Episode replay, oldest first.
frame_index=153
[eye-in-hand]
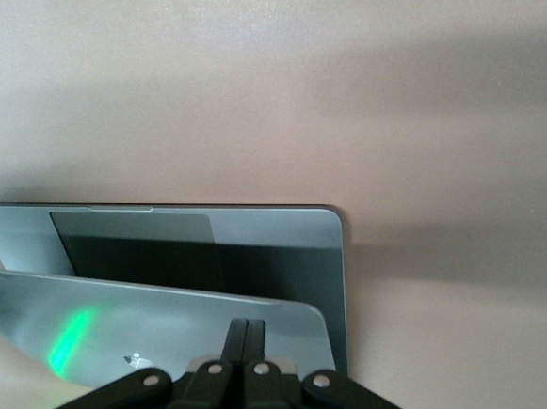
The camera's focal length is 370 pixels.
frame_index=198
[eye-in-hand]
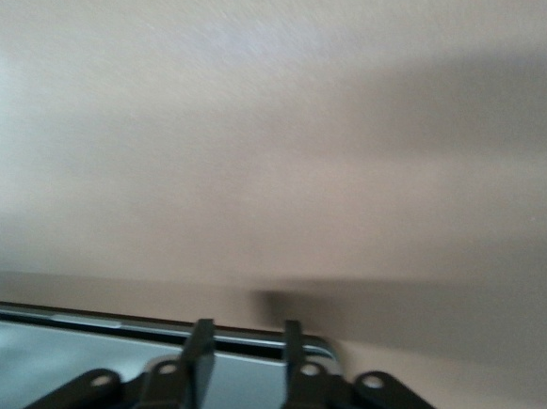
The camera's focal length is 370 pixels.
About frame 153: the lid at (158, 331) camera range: 21.7 cm
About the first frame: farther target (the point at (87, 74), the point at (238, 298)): The point at (87, 74)
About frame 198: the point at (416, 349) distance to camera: 16.6 cm
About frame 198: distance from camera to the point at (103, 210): 19.5 cm
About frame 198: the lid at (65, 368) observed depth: 24.1 cm
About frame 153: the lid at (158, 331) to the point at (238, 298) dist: 6.8 cm
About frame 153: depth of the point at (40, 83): 23.5 cm
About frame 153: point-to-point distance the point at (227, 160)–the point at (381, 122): 9.2 cm
